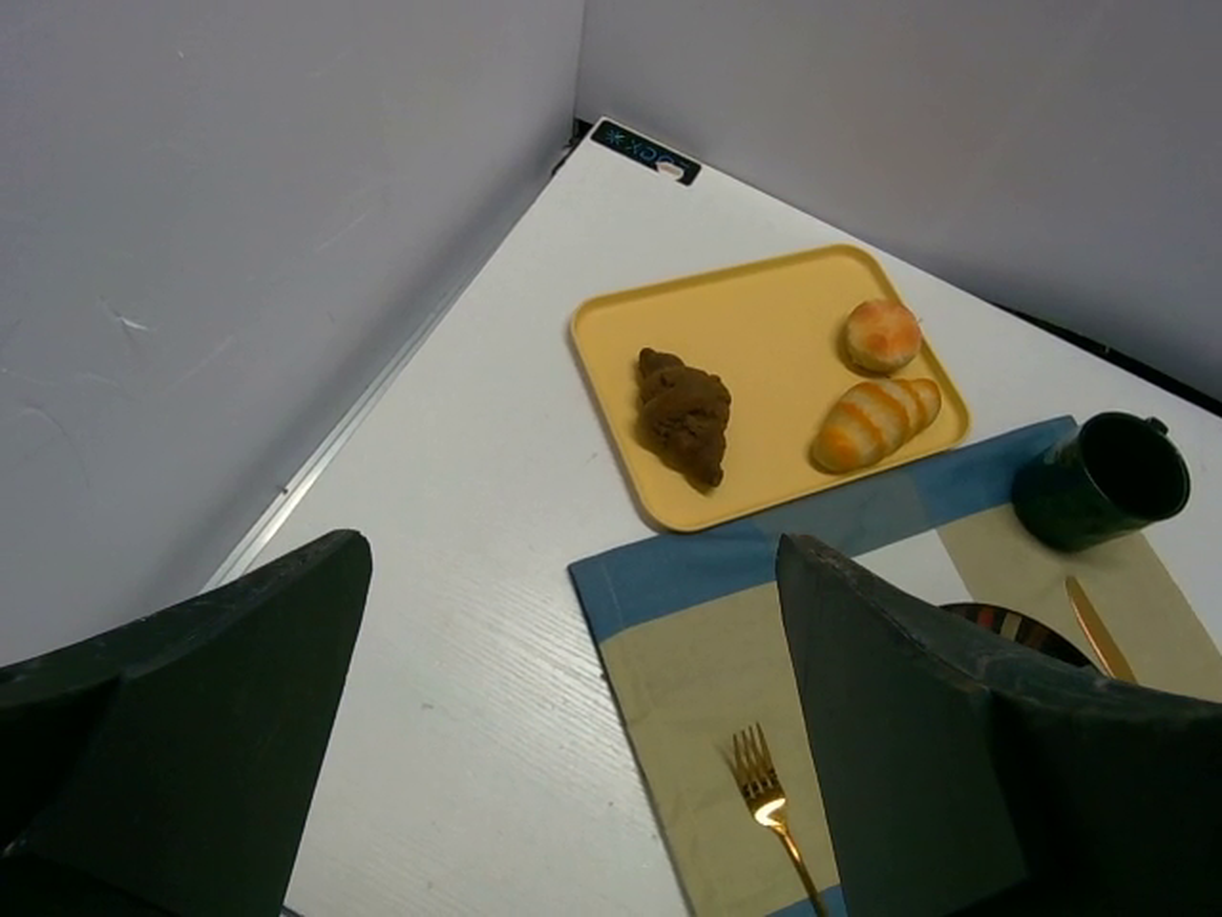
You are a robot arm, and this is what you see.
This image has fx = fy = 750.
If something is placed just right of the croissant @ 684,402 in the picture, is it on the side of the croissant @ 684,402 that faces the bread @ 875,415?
yes

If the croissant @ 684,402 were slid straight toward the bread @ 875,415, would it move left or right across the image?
right

